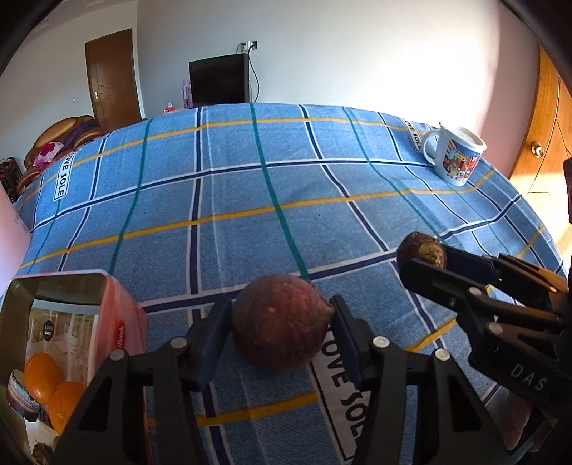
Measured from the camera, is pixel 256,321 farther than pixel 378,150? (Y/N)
N

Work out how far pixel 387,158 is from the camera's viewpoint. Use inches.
About 11.8 in

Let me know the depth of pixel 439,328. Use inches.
About 4.8 in

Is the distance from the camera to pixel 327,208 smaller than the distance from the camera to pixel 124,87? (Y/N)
Y

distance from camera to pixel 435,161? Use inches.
About 12.0 in

